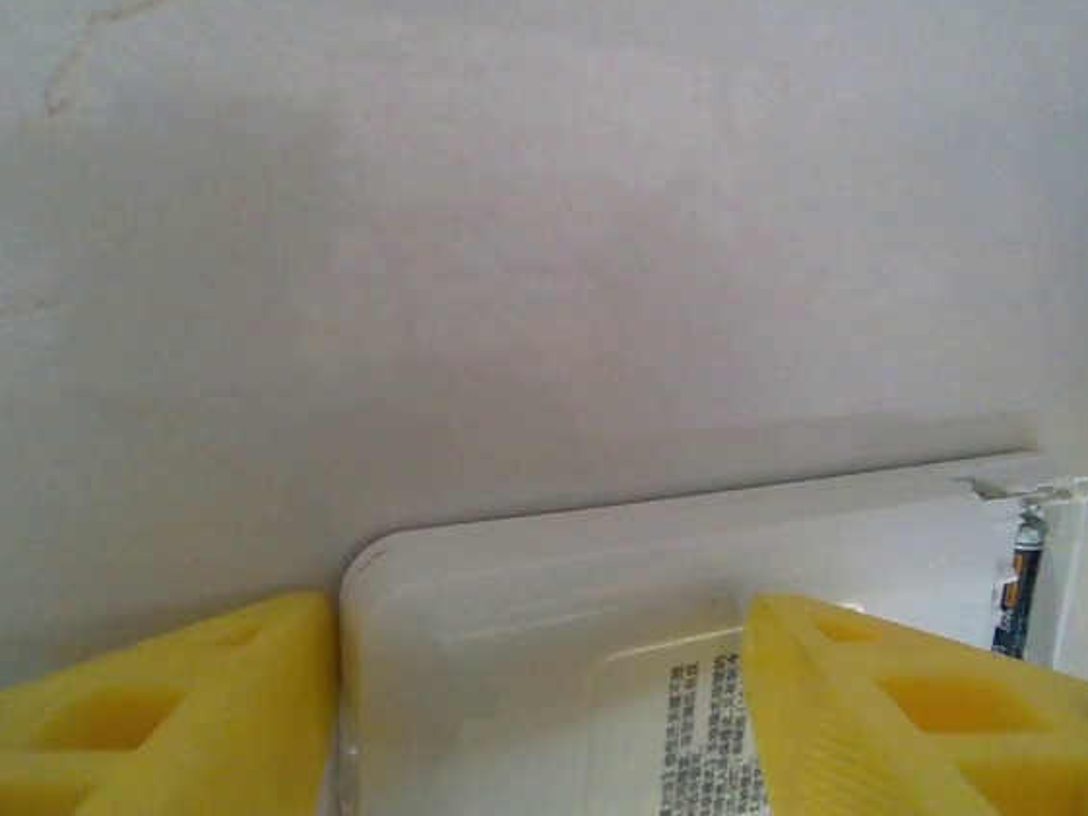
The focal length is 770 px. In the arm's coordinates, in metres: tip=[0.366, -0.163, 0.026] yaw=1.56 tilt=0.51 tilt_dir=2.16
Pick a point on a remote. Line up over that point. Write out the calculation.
Remote: at (545, 584)
Going straight down, the gripper lands at: (539, 633)
Offset right in the picture ≈ 0.000 m
Offset up in the picture ≈ 0.008 m
Picture right, in the arm's axes = (cos(yaw), sin(yaw)) = (cos(1.56), sin(1.56)) = (0.011, 1.000)
Picture up, in the arm's axes = (-sin(yaw), cos(yaw)) = (-1.000, 0.011)
Move = offset right × picture right + offset up × picture up = 0.000 × (0.011, 1.000) + 0.008 × (-1.000, 0.011) = (-0.008, 0.000) m
New position = tip + move = (0.366, -0.163) + (-0.008, 0.000) = (0.358, -0.163) m
Distance to move = √((-0.008)² + 0.000²) = 0.008 m
Already lined up (within 0.02 m)? 0.008 < 0.02, so yes
